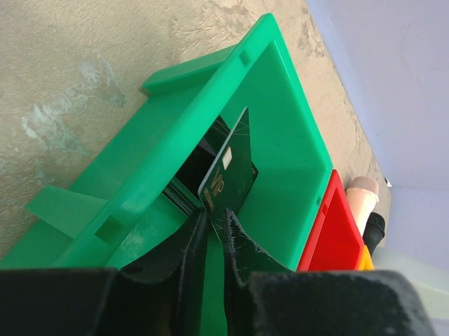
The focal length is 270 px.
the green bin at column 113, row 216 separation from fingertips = 7.4 cm
